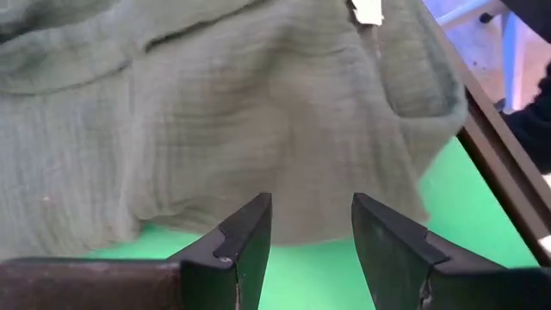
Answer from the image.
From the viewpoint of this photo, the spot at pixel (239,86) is 14cm away.
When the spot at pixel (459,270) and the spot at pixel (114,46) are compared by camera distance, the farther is the spot at pixel (114,46).
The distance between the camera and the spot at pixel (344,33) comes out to 14cm.
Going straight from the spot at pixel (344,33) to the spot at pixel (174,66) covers 9cm.
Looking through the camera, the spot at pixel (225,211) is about 14cm away.
